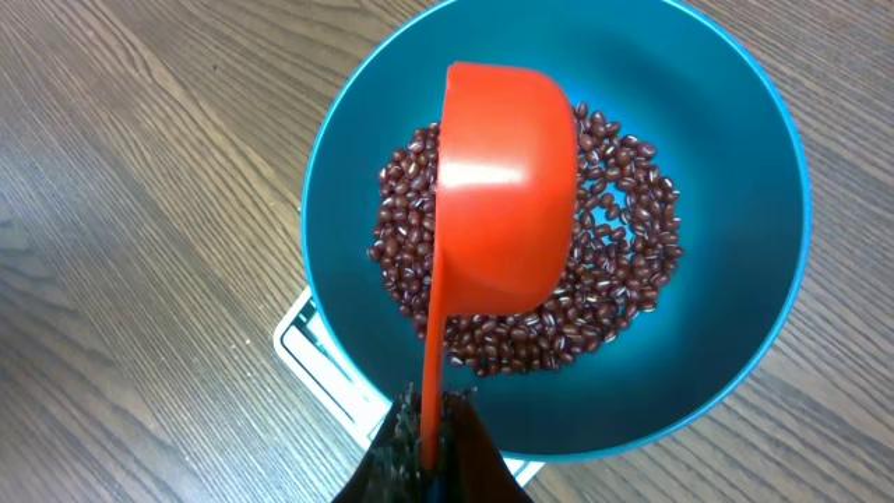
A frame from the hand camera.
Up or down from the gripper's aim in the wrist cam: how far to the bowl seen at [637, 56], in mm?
Move 67 mm up.
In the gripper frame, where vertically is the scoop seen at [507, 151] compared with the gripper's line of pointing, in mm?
Looks like 51 mm up.
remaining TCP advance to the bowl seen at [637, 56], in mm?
119 mm.
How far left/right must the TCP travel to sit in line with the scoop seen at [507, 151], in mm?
13 mm right, more or less.
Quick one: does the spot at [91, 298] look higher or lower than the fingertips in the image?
In the image, the spot at [91, 298] appears higher than the fingertips.
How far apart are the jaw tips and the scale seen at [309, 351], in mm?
About 176 mm straight-line.
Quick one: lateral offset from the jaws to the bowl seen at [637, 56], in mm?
Best guess: 75 mm right.
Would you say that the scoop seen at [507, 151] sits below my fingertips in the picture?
No.
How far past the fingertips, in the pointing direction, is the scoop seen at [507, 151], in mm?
Still 22 mm.
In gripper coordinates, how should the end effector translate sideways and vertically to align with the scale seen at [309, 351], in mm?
Shift 76 mm left and 85 mm down.
